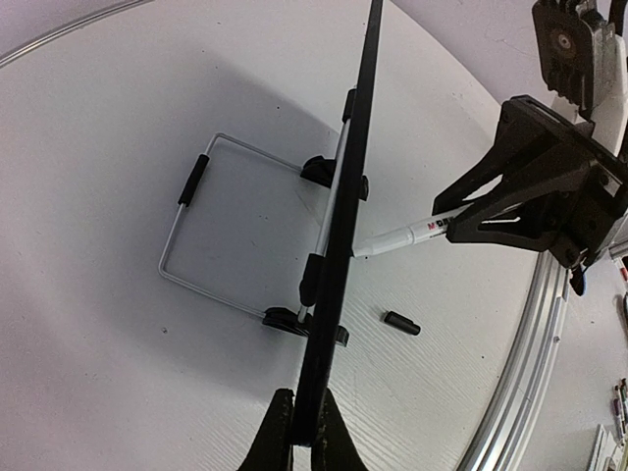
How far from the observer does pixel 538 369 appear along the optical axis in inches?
14.70

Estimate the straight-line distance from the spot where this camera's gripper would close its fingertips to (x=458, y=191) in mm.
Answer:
122

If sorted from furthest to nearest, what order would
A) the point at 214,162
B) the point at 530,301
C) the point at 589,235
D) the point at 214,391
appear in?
the point at 530,301, the point at 214,162, the point at 214,391, the point at 589,235

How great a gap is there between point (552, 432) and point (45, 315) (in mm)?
658

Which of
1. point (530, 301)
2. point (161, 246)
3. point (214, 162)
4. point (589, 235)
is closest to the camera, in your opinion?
point (589, 235)

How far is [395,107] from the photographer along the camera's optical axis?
46.4cm

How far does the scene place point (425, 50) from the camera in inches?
23.32

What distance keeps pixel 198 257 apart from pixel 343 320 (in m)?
0.14

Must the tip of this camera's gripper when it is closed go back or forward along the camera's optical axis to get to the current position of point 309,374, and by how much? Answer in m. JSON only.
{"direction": "back", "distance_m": 0.025}

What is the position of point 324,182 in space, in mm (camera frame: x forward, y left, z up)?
(353, -20, 50)

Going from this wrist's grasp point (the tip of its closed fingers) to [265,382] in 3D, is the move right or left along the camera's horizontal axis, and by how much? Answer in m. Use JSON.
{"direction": "left", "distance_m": 0.034}

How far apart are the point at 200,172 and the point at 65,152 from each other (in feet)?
0.46

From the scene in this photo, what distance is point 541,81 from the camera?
56.5cm

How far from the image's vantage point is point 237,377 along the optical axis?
0.25 metres

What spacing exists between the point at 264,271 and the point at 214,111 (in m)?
0.18

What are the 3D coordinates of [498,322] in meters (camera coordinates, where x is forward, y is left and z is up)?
(0.387, -0.261, -0.125)

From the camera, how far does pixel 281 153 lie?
350 mm

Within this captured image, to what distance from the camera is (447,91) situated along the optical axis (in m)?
0.55

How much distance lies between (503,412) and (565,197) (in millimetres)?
324

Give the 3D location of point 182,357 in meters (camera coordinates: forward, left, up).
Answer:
(0.240, 0.098, -0.102)

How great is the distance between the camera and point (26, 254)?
0.704ft

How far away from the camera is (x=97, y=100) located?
290 millimetres

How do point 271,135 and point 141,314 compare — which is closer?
point 141,314

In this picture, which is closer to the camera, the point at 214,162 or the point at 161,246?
the point at 161,246

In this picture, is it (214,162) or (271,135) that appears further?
(271,135)

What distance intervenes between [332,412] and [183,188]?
258 millimetres

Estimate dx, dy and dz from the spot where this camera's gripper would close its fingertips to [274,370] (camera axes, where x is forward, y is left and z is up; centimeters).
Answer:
(17.0, 2.7, -6.7)
